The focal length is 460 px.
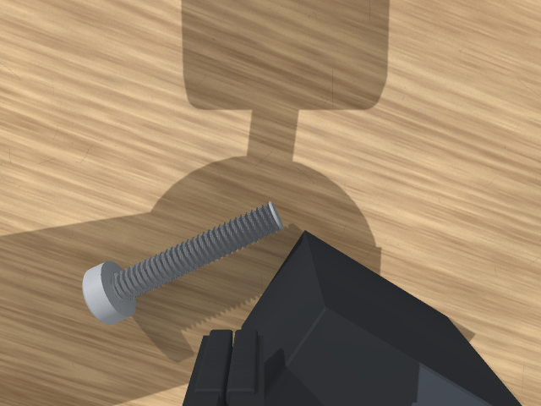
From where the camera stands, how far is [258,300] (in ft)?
0.825

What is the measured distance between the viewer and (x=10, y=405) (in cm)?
26.5

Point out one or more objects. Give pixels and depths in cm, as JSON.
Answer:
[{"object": "bolt", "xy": [131, 282], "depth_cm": 22.7}, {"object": "box", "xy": [361, 340], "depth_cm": 15.0}]

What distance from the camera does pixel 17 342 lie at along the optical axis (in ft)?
0.843

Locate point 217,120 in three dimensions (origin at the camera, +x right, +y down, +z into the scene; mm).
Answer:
(-27, -41, 232)

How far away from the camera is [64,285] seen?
0.821ft

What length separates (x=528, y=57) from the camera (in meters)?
0.226

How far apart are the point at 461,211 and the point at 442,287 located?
0.042m

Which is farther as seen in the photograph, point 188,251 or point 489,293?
point 489,293

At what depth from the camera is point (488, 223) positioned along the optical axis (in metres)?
0.242

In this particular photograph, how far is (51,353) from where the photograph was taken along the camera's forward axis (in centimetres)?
25.8

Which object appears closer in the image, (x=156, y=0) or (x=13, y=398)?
(x=156, y=0)

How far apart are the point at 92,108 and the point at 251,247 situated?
0.107 metres

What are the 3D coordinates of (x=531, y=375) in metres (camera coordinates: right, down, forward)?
(0.146, 0.096, 0.259)

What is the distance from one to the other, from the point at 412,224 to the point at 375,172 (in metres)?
0.034

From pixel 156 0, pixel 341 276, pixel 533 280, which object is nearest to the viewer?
pixel 341 276

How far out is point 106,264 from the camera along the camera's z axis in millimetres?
233

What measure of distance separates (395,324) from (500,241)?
0.337 feet
